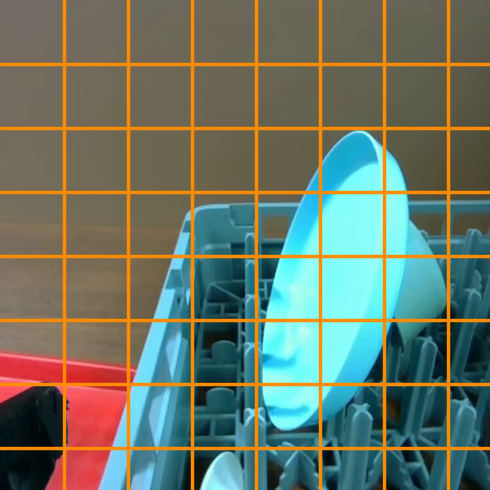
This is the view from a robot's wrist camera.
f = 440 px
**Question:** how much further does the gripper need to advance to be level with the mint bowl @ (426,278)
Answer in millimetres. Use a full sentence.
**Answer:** Moving straight along its axis, the tool tip reaches the level of the mint bowl @ (426,278) after 204 millimetres.

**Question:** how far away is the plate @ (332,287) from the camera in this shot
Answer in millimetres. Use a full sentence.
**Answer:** Relative to the camera, the plate @ (332,287) sits at a depth of 320 millimetres.

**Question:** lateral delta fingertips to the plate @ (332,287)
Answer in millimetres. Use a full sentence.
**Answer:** The left/right displacement of the plate @ (332,287) relative to the tool tip is 42 millimetres to the right.

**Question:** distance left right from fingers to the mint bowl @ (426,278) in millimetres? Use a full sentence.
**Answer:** Laterally, the mint bowl @ (426,278) lies away from the gripper tips by 107 millimetres to the right.

